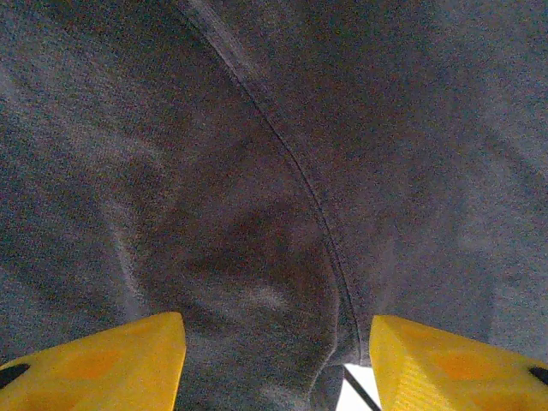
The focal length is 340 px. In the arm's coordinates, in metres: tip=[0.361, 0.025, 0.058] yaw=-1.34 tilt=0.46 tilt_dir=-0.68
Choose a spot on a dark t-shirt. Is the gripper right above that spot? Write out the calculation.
Dark t-shirt: pixel (282, 171)
Where the gripper would land: (230, 267)
Offset right in the picture ≈ 0.023 m
Offset up in the picture ≈ 0.040 m
Picture right, in the arm's axes = (cos(yaw), sin(yaw)) = (cos(-1.34), sin(-1.34)) = (0.229, -0.973)
Picture up, in the arm's axes = (-sin(yaw), cos(yaw)) = (0.973, 0.229)
Move = offset right × picture right + offset up × picture up = 0.023 × (0.229, -0.973) + 0.040 × (0.973, 0.229) = (0.044, -0.013) m
New position = tip + move = (0.361, 0.025) + (0.044, -0.013) = (0.405, 0.012) m
Length of the move = √(0.044² + (-0.013)²) = 0.046 m
Lined up (within 0.02 m)? 0.046 ≥ 0.02, so no
